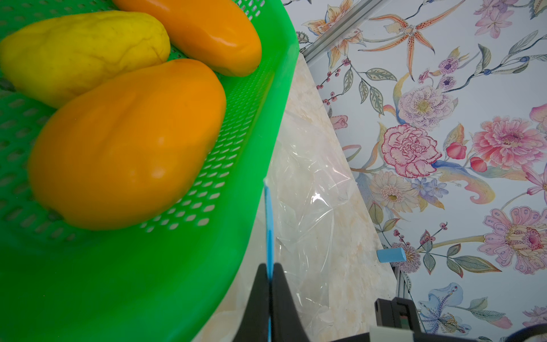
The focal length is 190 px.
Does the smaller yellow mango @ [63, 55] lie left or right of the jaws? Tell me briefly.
That's left.
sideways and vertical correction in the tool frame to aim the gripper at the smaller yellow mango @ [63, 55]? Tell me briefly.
Move the gripper 10.6cm left and 9.2cm up.
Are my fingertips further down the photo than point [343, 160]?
Yes.
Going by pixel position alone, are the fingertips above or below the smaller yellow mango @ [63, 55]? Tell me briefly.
In the 2D image, the fingertips are below the smaller yellow mango @ [63, 55].
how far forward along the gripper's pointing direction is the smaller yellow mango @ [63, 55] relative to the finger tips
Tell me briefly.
Around 4.9cm forward.
